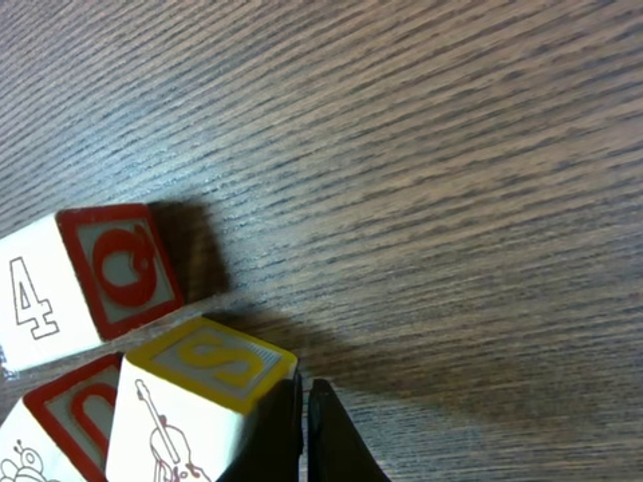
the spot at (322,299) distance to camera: 10.3 cm.
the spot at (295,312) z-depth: 10.5 cm.
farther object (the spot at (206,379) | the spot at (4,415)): The spot at (4,415).
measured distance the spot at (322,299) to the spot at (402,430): 3.6 cm.
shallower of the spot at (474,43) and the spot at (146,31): The spot at (474,43).
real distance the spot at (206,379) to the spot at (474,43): 8.5 cm.
